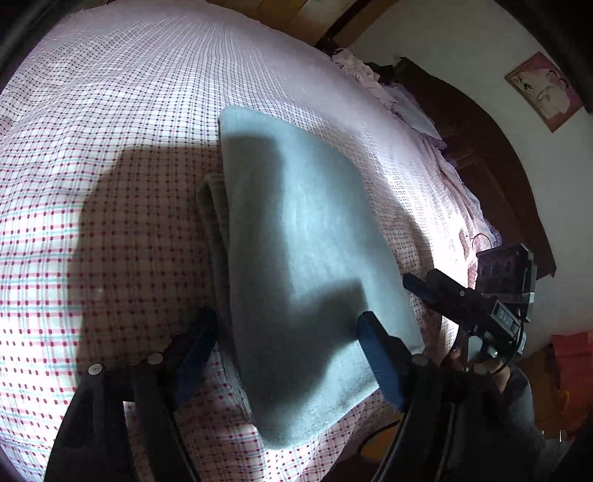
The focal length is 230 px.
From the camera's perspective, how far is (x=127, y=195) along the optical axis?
0.345ft

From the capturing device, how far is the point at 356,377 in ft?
0.363

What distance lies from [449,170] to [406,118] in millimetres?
458

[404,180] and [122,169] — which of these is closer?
[122,169]

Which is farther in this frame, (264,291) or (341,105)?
(341,105)

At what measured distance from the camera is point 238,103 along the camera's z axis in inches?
8.04

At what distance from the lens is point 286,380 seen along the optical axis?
94 mm

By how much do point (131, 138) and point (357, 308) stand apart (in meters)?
0.189

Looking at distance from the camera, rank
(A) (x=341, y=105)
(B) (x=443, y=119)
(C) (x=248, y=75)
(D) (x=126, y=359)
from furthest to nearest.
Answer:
1. (B) (x=443, y=119)
2. (A) (x=341, y=105)
3. (C) (x=248, y=75)
4. (D) (x=126, y=359)

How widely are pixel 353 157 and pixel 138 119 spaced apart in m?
0.275

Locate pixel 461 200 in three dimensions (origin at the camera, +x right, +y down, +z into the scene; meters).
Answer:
(0.756, -0.235, 0.746)

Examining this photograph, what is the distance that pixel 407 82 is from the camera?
1.279 metres

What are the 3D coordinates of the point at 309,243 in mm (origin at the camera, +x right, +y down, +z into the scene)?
(13, -6, 126)

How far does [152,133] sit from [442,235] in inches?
22.30

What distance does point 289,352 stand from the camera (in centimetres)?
9.9

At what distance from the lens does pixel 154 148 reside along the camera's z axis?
12.6 cm

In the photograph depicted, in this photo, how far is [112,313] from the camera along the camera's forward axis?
0.266 ft

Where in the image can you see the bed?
[111, 111]
